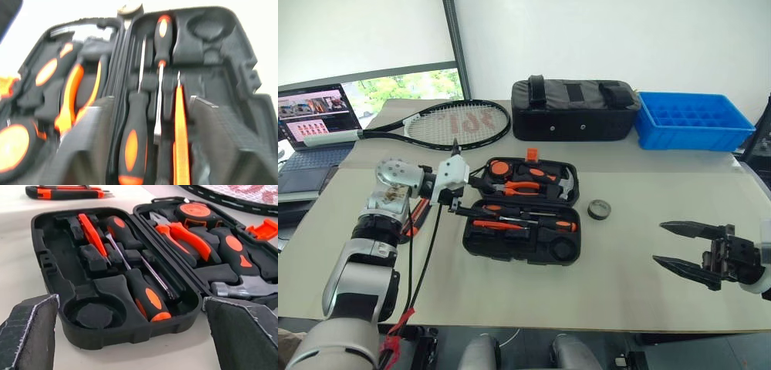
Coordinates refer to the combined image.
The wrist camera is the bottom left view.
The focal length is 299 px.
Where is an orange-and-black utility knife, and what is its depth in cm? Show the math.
Pixel: (67, 192)
Endpoints: (25, 192), (111, 194)
Size in pixels = sqrt((111 - 25)**2 + (194 - 192)**2) = 86 px
Actual size ~ 15.5 cm
Distance from the camera = focal length * actual size / size in pixels = 299 * 15.5 / 86 = 53.9 cm
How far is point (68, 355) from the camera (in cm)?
25.8
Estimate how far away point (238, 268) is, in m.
0.34
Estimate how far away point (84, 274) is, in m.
0.34
